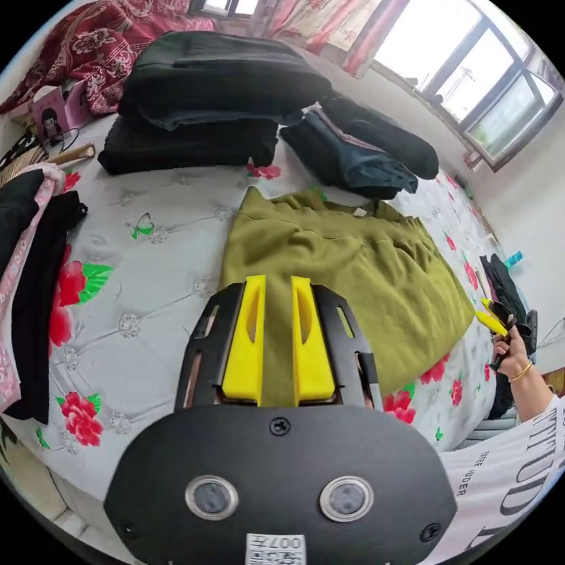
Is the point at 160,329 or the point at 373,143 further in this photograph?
the point at 373,143

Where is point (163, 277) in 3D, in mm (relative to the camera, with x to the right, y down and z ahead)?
(-177, -7, 252)

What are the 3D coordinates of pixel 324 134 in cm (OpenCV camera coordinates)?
(10.2, -36.3, 38.0)

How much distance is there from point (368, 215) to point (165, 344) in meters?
0.505

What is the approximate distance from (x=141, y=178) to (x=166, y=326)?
316 millimetres

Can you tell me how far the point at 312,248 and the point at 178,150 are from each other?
0.343 meters

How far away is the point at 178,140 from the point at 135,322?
348 mm

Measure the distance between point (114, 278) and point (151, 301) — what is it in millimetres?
78

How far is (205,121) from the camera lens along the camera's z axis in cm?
27.8

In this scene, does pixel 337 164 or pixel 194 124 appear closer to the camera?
pixel 194 124

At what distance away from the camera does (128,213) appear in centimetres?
26.6

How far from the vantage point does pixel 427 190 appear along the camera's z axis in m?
0.731

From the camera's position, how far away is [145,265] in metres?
0.249

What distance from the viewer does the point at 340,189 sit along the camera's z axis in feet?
1.496

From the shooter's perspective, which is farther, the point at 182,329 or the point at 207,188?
the point at 207,188

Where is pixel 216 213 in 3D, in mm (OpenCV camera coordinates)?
(-120, -124, 319)

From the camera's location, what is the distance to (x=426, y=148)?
1.121 ft

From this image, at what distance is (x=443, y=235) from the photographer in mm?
595

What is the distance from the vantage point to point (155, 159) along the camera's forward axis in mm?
299

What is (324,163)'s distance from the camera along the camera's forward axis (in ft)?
1.331

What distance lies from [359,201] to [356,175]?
10.4 cm
